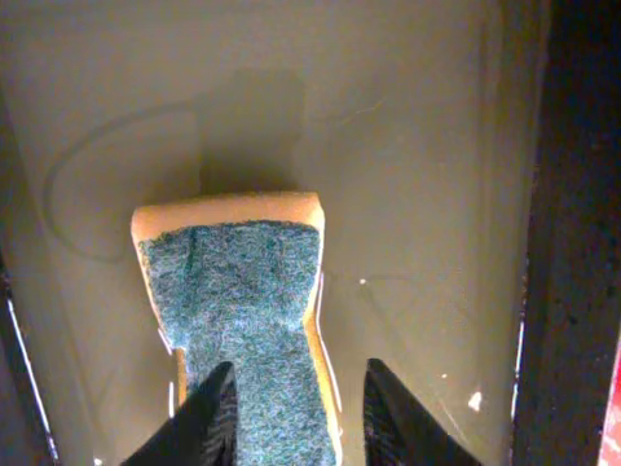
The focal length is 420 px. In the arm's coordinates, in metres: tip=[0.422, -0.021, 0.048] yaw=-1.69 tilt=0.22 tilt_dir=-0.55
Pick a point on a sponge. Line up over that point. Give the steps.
Sponge: pixel (239, 285)
Going straight down, the gripper lands at: (291, 326)
Offset right in the image ≈ -0.014 m
Offset up in the image ≈ 0.014 m
Image right, in the arm's axes = (cos(yaw), sin(yaw)) = (cos(-1.69), sin(-1.69)) = (-0.119, -0.993)
Image up, in the arm's axes = (-sin(yaw), cos(yaw)) = (0.993, -0.119)
Move = offset right * image right + offset up * image up = -0.014 * (-0.119, -0.993) + 0.014 * (0.993, -0.119) = (0.016, 0.012) m
Goal = tip + move = (0.422, -0.021) + (0.016, 0.012) = (0.438, -0.009) m
Distance to move = sqrt(0.016^2 + 0.012^2) = 0.02000 m
Lined up before moving (within 0.02 m)? 0.02000 >= 0.02, so no
